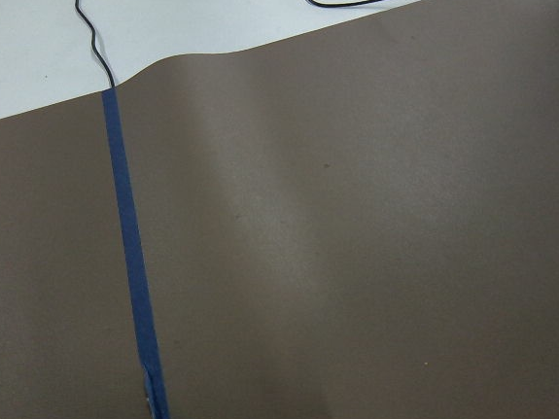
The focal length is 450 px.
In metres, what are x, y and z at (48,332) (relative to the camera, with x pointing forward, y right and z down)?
(0.234, -0.120, 0.064)

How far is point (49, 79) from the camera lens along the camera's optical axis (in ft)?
1.59

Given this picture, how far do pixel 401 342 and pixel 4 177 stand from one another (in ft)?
0.85

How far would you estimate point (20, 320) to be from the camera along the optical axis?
0.24 m

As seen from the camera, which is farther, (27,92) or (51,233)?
(27,92)

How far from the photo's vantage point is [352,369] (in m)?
0.21

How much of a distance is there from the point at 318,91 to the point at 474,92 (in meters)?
0.10

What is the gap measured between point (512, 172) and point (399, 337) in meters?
0.12

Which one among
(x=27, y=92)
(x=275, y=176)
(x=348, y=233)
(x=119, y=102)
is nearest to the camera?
(x=348, y=233)

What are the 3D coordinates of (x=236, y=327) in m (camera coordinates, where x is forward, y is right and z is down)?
(0.227, -0.022, 0.059)

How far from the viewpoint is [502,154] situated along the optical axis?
0.27 m

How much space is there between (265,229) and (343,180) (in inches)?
2.17

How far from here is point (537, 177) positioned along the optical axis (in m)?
0.26

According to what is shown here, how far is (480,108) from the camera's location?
28.4 cm

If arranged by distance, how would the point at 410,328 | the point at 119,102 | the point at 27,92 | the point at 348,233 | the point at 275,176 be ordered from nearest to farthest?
the point at 410,328
the point at 348,233
the point at 275,176
the point at 119,102
the point at 27,92

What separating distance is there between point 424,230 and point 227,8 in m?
0.39

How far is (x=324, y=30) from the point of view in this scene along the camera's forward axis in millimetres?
331

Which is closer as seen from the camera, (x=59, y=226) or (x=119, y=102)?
(x=59, y=226)

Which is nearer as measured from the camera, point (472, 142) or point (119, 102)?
point (472, 142)

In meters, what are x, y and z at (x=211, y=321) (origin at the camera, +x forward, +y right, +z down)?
(0.229, -0.035, 0.057)

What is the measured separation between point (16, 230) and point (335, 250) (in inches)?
7.39

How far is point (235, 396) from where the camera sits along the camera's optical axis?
0.691 feet

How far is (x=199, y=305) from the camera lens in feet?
0.77
